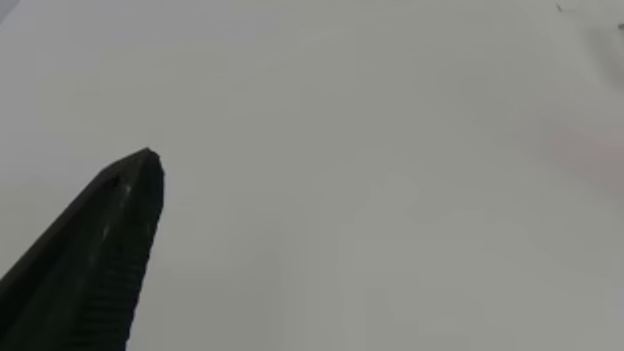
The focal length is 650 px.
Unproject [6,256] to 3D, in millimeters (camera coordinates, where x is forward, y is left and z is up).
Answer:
(308, 143, -38)

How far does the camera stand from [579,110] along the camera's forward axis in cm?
37.6

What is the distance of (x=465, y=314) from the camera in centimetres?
27.0

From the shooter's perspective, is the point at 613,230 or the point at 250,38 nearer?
the point at 613,230

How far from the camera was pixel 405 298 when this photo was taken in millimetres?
277

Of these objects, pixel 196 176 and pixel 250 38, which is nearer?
pixel 196 176

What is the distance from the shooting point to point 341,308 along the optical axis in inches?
10.82

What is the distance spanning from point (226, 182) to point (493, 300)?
149mm

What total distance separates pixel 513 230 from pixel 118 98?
24.9 centimetres

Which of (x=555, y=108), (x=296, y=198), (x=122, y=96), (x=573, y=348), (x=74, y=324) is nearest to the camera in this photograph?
(x=74, y=324)

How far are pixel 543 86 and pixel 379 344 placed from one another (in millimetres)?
219

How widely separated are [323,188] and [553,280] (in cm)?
12.1

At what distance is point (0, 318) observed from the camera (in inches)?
3.13

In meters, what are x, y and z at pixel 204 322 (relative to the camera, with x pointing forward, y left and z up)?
(0.273, 0.045, -0.062)

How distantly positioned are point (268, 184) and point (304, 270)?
0.206 feet

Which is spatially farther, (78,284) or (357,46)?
(357,46)

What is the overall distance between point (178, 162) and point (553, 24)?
284 mm

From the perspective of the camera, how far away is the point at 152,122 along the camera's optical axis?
38.4 centimetres

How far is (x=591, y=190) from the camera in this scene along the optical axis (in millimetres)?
323

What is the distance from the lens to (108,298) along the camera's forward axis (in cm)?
9.2

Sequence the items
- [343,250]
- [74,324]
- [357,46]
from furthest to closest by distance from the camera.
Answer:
[357,46] > [343,250] > [74,324]

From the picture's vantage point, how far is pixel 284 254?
0.984 ft

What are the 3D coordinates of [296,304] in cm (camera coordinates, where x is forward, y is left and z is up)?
(27.8, 0.6, -5.6)
